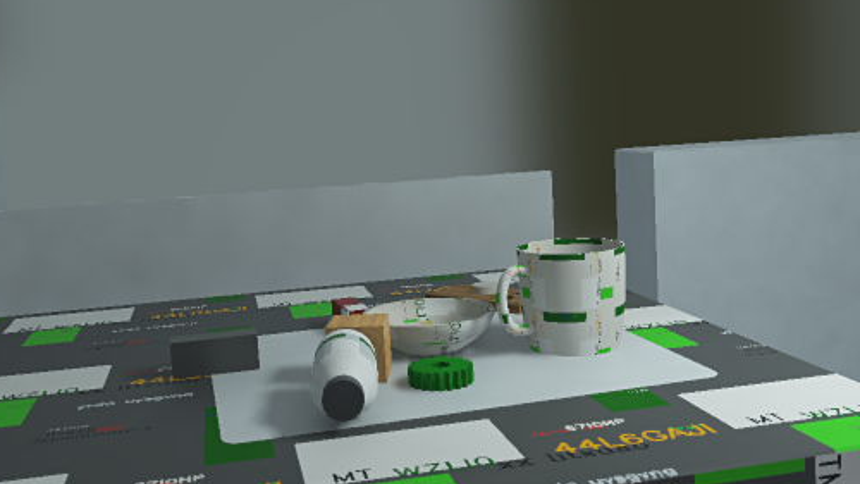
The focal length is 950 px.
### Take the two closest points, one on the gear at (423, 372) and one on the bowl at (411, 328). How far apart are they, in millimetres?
35 mm

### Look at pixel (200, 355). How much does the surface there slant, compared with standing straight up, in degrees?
0°

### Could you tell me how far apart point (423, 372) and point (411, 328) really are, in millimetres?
85 mm

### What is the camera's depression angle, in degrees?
8°

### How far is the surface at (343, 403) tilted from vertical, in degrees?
0°

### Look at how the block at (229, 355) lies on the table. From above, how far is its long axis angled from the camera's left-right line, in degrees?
14°

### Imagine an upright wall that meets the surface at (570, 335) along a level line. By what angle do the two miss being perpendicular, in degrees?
82°

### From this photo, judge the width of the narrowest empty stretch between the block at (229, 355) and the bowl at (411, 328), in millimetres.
99 mm

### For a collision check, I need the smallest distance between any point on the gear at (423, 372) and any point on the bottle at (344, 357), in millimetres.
27 mm

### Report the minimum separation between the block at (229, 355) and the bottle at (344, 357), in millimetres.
100 mm

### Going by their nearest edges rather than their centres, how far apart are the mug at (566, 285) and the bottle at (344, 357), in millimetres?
126 mm

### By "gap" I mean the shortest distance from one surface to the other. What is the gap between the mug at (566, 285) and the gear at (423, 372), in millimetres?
61 mm

